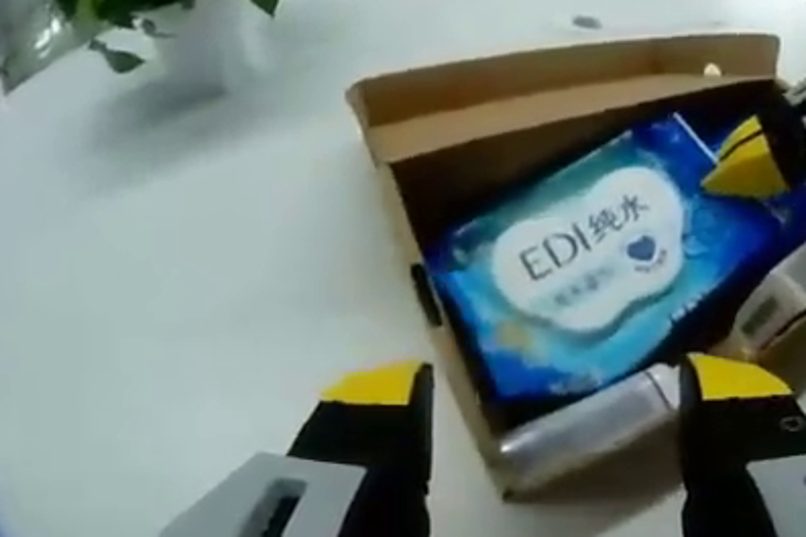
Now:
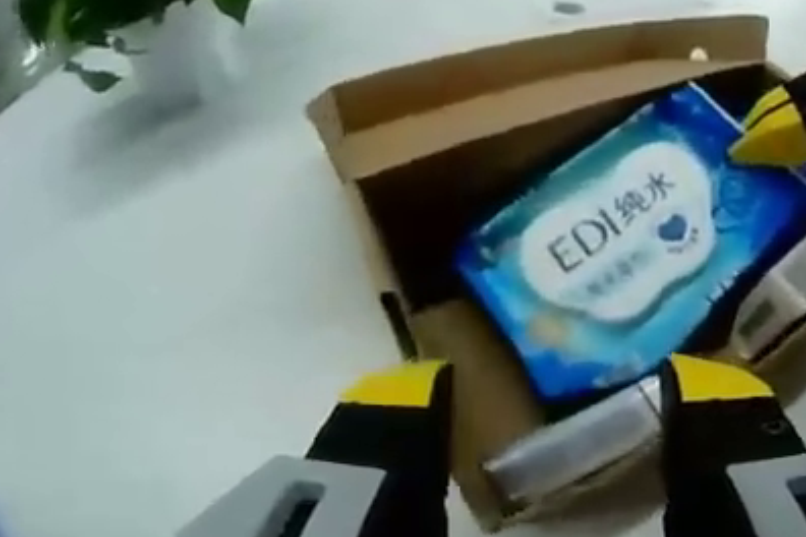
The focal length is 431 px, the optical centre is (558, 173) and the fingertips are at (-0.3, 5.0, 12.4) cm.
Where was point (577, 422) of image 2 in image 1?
[583, 407]
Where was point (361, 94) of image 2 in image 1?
[386, 91]
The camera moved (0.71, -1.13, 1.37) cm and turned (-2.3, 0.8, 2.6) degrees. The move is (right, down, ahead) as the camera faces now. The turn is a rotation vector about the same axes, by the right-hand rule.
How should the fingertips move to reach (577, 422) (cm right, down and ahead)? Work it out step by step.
In image 1: (583, 407)
Lens distortion: too large to triangulate
Estimated depth ≈ 16.6 cm
Right of the camera ≈ 0.8 cm
Down from the camera ≈ 10.9 cm
Offset = (right, down, depth) - fingertips = (0.8, 10.9, 16.6) - (-0.3, 5.0, 12.4) = (1.1, 5.9, 4.2) cm
Between the fingers? no
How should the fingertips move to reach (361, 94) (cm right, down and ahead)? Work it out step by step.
In image 1: (386, 91)
Lens distortion: too large to triangulate
Estimated depth ≈ 30.7 cm
Right of the camera ≈ -15.3 cm
Down from the camera ≈ -6.1 cm
Offset = (right, down, depth) - fingertips = (-15.3, -6.1, 30.7) - (-0.3, 5.0, 12.4) = (-15.0, -11.1, 18.3) cm
Between the fingers? no
